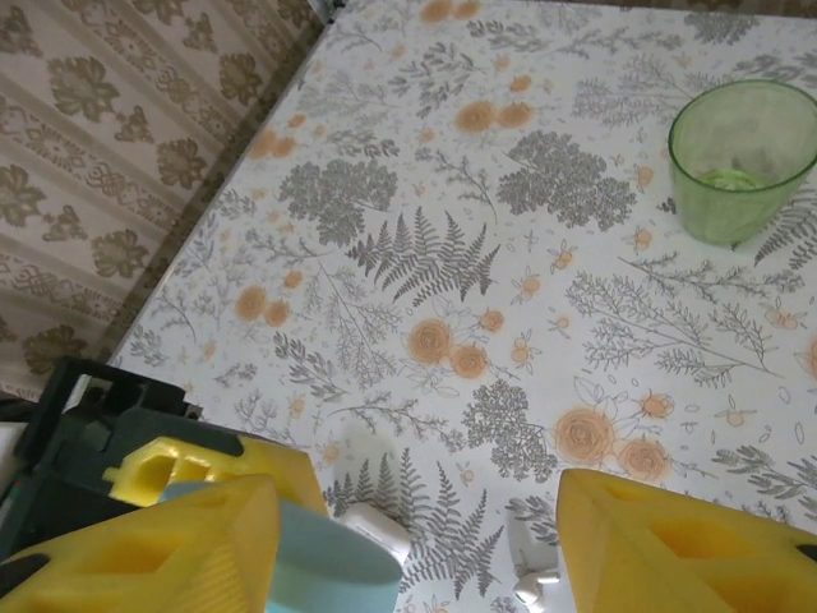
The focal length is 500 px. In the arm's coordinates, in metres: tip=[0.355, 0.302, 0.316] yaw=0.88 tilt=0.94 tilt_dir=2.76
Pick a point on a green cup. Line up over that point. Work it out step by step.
Green cup: pixel (743, 160)
Where the gripper would land: (581, 526)
Gap right in the picture ≈ 0.154 m
Gap up in the picture ≈ 0.238 m
Picture right, in the arm's axes = (cos(yaw), sin(yaw)) = (cos(0.88), sin(0.88)) = (0.637, 0.771)
Picture up, in the arm's axes = (-sin(yaw), cos(yaw)) = (-0.771, 0.637)
Move = gap right × picture right + gap up × picture up = 0.154 × (0.637, 0.771) + 0.238 × (-0.771, 0.637) = (-0.085, 0.270) m
Target = tip + move = (0.355, 0.302) + (-0.085, 0.270) = (0.270, 0.572) m
Distance to move = √((-0.085)² + 0.270²) = 0.283 m
Lined up before moving (within 0.02 m)? 0.283 ≥ 0.02, so no
